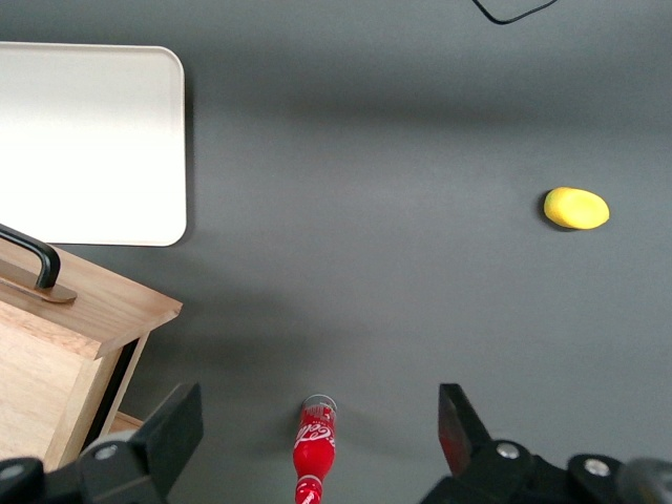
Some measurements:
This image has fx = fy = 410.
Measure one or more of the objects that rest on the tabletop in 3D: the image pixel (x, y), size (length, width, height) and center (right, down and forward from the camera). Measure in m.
- yellow lemon: [568, 207], [0.074, 0.051, 0.050], [0.323, -0.058, 0.550] m

